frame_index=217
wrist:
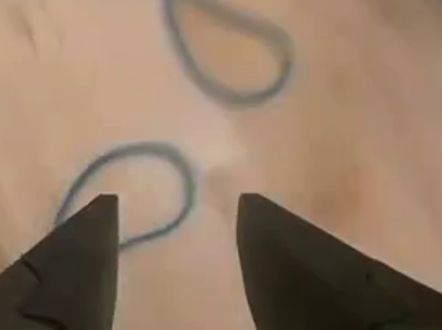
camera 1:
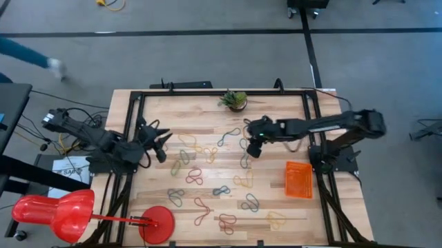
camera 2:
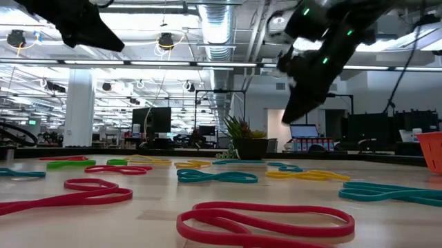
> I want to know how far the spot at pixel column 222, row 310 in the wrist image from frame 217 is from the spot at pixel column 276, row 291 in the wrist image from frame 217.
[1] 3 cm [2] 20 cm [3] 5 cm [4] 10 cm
4
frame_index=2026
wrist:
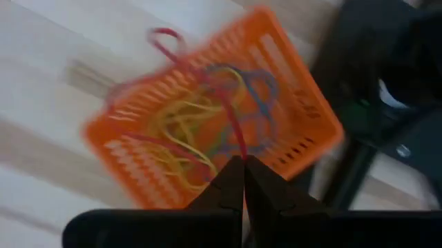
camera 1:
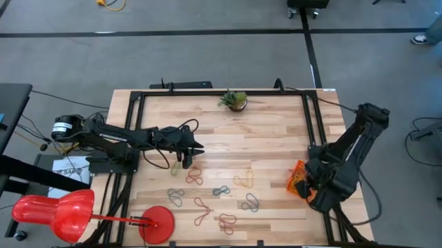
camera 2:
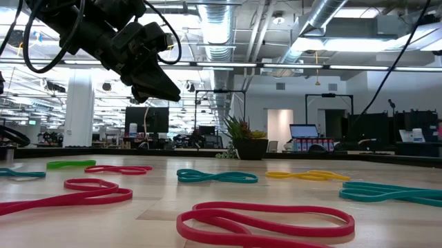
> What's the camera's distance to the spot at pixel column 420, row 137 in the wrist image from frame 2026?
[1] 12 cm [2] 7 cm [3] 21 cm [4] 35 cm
3
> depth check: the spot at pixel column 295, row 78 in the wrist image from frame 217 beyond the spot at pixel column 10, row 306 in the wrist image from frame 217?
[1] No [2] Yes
2
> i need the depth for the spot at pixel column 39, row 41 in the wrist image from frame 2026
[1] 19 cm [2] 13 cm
1
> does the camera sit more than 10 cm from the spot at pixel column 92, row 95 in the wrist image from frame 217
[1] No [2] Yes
2
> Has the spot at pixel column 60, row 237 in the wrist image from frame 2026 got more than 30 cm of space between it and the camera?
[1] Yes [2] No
2
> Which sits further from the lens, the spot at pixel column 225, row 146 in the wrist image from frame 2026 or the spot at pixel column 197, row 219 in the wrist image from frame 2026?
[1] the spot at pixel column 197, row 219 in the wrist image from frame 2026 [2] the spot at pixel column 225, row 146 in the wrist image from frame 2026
2
